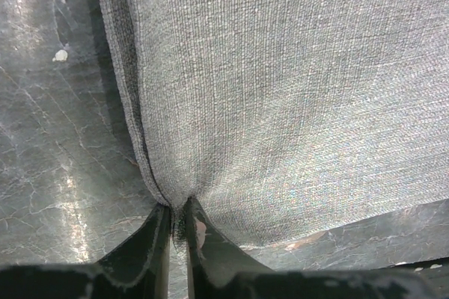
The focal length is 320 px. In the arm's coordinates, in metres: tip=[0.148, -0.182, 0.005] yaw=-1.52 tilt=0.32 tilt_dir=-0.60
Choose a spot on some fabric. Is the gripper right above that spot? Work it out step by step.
Fabric: at (307, 92)
Going straight down, the gripper lands at: (176, 204)
Error right in the picture: about 0.052 m
Error up in the picture: about 0.051 m
Picture right, in the arm's axes = (cos(yaw), sin(yaw)) = (cos(-1.52), sin(-1.52)) = (0.051, -0.999)
Picture up, in the arm's axes = (-sin(yaw), cos(yaw)) = (0.999, 0.051)
Move = error right * picture right + error up * picture up = 0.052 * (0.051, -0.999) + 0.051 * (0.999, 0.051) = (0.054, -0.049) m
Target = tip + move = (0.148, -0.182) + (0.054, -0.049) = (0.202, -0.231) m
Distance to move = sqrt(0.054^2 + (-0.049)^2) = 0.073 m
Lined up (within 0.02 m)? 0.073 >= 0.02, so no
